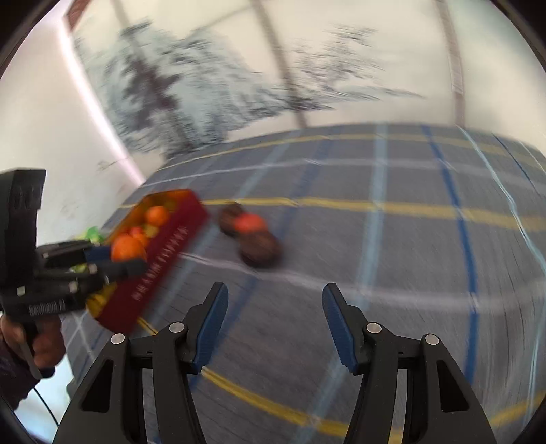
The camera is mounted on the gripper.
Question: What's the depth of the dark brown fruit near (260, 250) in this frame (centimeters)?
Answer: Approx. 19.7 centimeters

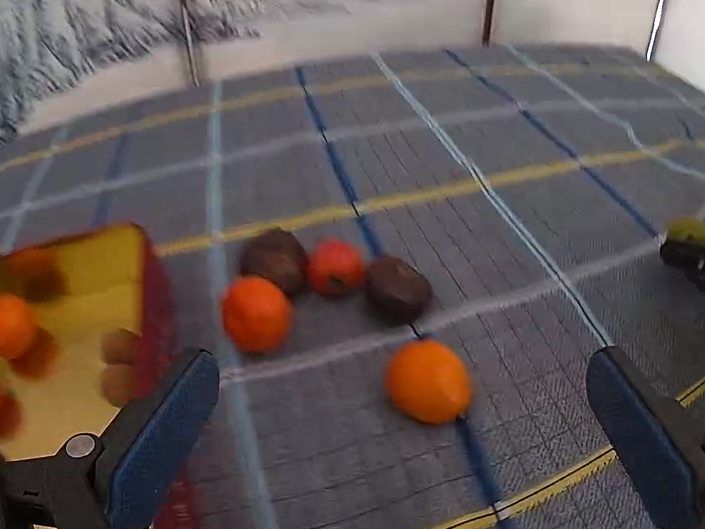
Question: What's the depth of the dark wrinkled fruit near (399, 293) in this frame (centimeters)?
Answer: Approx. 22.7 centimeters

